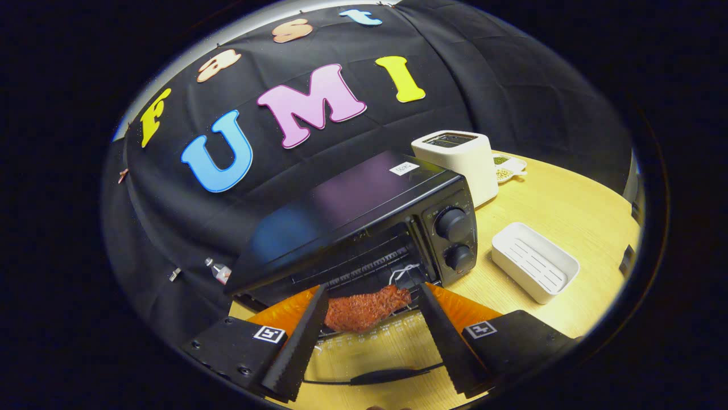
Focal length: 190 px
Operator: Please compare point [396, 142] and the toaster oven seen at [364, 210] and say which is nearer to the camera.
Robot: The toaster oven seen at [364, 210].
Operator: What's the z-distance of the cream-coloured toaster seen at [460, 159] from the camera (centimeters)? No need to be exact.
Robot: 30 centimeters.
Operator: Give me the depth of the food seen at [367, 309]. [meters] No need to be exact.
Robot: 0.19 meters.
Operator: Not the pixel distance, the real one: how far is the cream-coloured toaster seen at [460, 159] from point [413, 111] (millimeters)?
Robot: 559 millimeters.
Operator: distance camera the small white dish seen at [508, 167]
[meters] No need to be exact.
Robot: 0.42 meters.
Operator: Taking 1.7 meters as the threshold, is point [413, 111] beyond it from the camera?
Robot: No.
